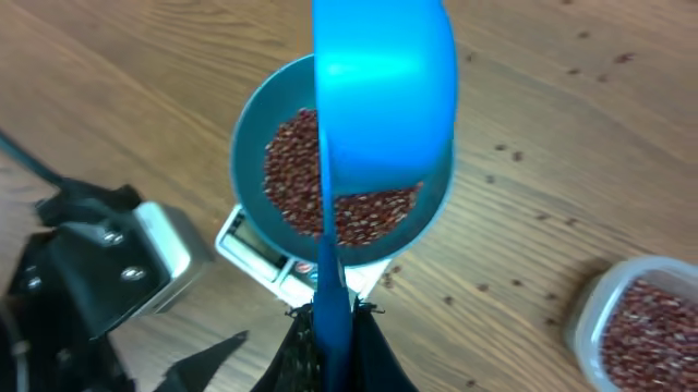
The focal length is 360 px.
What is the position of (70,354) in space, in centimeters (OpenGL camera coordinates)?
(-12.9, -7.5, -16.4)

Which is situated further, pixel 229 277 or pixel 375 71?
pixel 229 277

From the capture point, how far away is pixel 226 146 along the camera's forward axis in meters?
0.378

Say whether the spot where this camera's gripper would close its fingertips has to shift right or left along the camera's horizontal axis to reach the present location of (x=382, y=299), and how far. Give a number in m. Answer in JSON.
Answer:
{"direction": "right", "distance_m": 0.036}

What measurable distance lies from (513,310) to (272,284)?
0.753 feet

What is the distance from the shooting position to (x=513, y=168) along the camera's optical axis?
349mm

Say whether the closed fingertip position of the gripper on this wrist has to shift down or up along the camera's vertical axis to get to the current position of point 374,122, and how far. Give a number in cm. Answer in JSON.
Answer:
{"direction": "up", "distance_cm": 5.5}

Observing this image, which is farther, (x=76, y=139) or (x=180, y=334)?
(x=76, y=139)

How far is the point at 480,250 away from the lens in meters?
0.340

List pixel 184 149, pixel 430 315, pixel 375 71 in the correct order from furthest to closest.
pixel 184 149 → pixel 430 315 → pixel 375 71

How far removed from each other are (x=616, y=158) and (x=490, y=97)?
134 mm

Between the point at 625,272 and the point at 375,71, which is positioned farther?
the point at 625,272

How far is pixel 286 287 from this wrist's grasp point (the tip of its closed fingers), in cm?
25.3

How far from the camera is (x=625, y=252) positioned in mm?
328

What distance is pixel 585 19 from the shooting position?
0.367m

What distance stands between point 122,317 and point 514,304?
1.036 feet

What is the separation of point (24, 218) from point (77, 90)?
0.154 metres

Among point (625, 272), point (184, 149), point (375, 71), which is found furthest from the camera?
point (184, 149)

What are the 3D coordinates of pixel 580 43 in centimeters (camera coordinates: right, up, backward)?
(24.4, 15.7, -36.3)

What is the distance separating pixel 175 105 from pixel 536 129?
384mm

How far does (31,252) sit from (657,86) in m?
0.520

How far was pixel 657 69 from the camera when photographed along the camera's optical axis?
1.157 feet

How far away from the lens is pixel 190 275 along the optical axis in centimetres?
16.0

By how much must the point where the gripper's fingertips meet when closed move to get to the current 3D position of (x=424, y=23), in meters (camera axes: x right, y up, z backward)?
(0.021, 0.081, 0.001)

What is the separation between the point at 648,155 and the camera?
34.0cm

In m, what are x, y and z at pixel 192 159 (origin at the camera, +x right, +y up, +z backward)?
(-0.165, 0.038, -0.379)

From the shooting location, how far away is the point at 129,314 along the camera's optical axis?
0.494 feet
